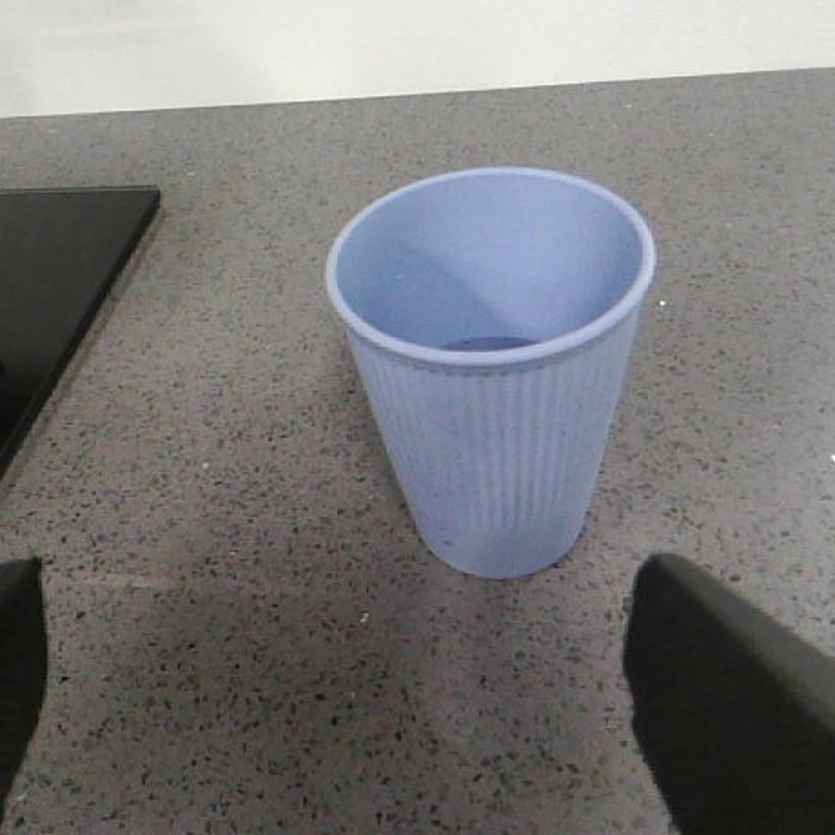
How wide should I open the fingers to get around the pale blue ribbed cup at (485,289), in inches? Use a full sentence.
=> The pale blue ribbed cup at (485,289) has a width of 2.9 in.
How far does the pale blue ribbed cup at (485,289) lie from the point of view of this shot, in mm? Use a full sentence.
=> The distance between the lens and the pale blue ribbed cup at (485,289) is 274 mm.
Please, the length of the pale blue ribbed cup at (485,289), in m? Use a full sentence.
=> In real life, the pale blue ribbed cup at (485,289) is about 0.115 m long.
